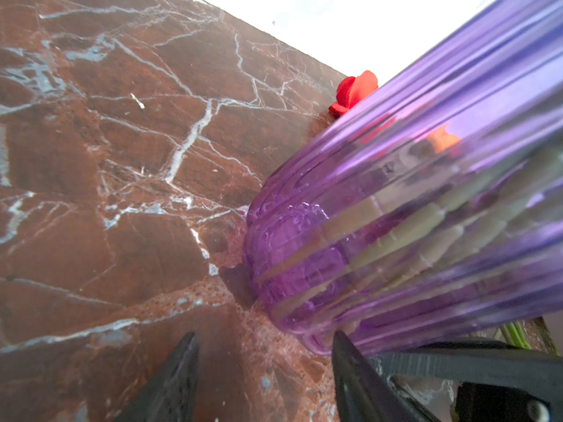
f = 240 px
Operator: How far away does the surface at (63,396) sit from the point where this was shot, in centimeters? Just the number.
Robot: 7.9
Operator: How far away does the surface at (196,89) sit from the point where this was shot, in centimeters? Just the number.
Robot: 17.9
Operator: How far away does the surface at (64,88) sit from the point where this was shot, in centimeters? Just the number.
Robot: 12.5
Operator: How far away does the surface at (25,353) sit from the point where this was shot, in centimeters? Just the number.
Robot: 7.8
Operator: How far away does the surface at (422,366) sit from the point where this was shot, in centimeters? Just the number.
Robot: 11.6
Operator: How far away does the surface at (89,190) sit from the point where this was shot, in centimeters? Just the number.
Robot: 11.1
